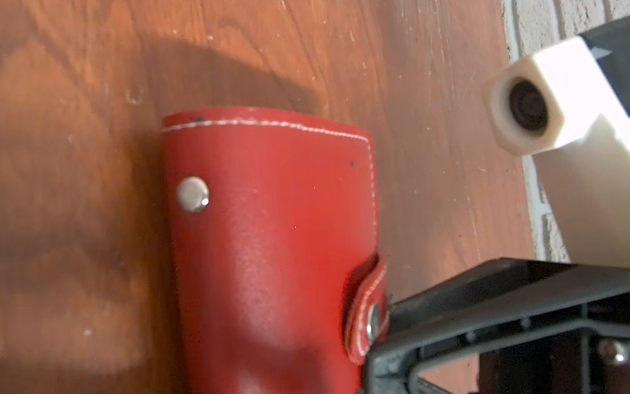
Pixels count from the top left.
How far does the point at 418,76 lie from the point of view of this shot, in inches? 10.1 inches
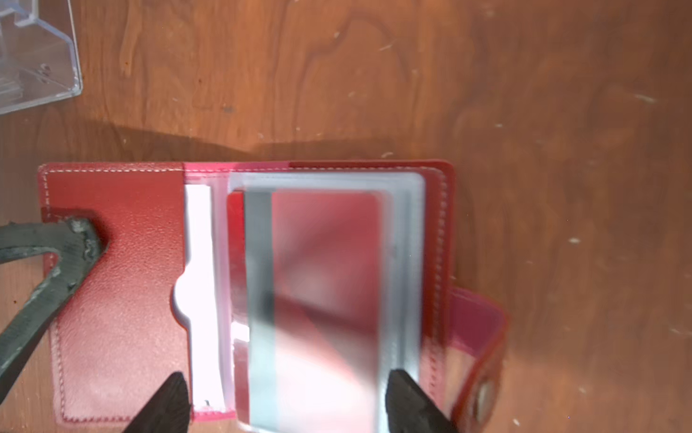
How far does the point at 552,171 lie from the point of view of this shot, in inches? 4.6 inches
